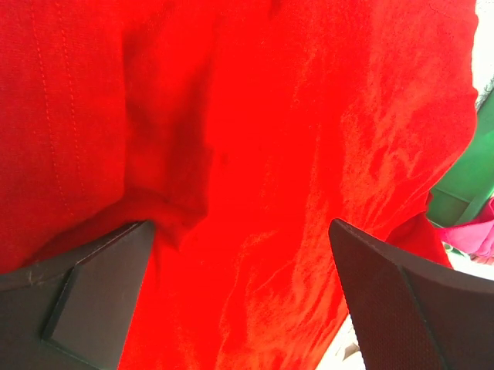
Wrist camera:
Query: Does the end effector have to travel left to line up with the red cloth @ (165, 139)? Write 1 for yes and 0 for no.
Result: 1
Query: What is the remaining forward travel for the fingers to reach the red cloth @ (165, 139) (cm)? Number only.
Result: 1.9
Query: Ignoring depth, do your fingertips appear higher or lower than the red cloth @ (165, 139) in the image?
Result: lower
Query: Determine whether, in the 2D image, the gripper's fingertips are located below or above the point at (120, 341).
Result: above
